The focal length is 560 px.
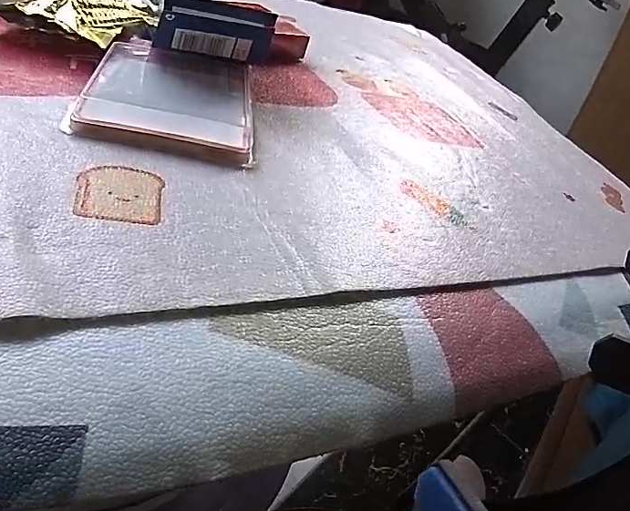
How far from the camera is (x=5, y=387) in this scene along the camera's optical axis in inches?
6.01

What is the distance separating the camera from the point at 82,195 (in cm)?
23.3

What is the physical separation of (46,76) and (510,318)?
1.010 feet

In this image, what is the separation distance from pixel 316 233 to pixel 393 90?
271 millimetres

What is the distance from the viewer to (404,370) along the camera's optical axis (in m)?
0.227

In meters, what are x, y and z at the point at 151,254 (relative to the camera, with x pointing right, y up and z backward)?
(-0.065, 0.001, -0.218)

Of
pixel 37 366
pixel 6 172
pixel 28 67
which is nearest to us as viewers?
pixel 37 366

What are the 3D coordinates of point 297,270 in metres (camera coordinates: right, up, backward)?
(-0.007, -0.007, -0.242)

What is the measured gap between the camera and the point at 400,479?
2.528 ft

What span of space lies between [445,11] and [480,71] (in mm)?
1088

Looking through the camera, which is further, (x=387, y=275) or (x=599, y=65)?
(x=599, y=65)

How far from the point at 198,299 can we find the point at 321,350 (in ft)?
0.169

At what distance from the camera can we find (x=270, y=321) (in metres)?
0.216

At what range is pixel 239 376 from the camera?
0.192 meters

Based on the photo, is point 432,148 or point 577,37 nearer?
point 432,148

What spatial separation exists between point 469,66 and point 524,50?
954mm

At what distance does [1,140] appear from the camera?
0.244 meters

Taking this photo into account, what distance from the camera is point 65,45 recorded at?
0.362 metres

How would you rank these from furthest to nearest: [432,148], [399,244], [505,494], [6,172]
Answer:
[505,494]
[432,148]
[399,244]
[6,172]

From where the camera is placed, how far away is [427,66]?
0.607m

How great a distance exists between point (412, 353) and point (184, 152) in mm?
155

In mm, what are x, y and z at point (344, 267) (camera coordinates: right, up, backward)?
(13, -5, -256)

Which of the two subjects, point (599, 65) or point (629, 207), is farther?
point (599, 65)
